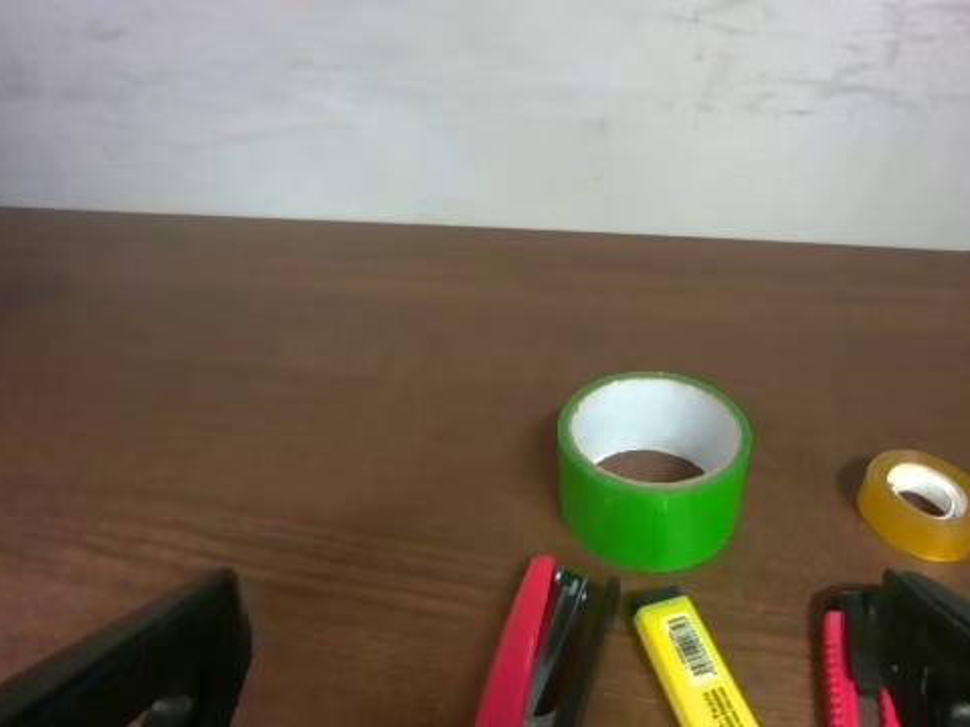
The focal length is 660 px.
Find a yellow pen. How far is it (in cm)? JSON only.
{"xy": [704, 695], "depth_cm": 23.2}
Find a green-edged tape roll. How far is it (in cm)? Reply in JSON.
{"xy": [655, 526], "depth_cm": 27.9}
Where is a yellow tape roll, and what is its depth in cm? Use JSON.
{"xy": [906, 473], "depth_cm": 32.4}
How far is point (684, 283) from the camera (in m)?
0.532
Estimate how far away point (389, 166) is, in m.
0.624
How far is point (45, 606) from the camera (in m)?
0.286
